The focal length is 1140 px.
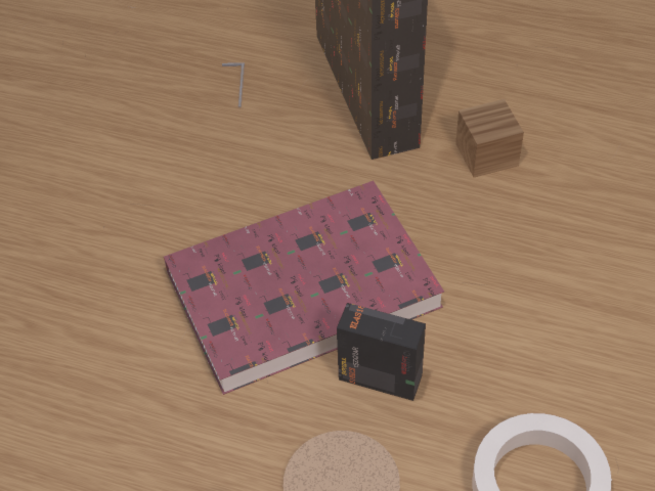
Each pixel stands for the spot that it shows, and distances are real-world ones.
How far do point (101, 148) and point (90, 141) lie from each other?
0.017 meters

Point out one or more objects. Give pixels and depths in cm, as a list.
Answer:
- box (380,351): 92.3 cm
- cube (489,138): 108.7 cm
- book (298,283): 101.5 cm

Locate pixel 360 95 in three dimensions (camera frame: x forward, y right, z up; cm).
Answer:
(111.2, 3.3, 14.7)

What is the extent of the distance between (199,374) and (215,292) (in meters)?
0.076

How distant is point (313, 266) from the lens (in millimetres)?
1027

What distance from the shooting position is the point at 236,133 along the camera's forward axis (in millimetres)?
1167

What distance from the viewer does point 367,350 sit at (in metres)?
0.928

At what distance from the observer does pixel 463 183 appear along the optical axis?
111.6cm

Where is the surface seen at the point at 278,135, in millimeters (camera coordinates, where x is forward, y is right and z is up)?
(1163, -50, 113)

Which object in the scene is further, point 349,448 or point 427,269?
point 427,269

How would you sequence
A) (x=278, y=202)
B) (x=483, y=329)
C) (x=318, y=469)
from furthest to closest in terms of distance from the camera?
(x=278, y=202) > (x=483, y=329) > (x=318, y=469)

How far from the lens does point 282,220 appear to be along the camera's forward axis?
1.061 meters

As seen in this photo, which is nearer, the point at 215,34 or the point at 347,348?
the point at 347,348

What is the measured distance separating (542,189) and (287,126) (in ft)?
0.881

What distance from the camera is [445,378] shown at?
979mm

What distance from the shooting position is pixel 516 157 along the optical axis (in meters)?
1.116

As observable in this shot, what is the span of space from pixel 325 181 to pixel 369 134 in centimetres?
6.3

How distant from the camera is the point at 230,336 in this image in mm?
983
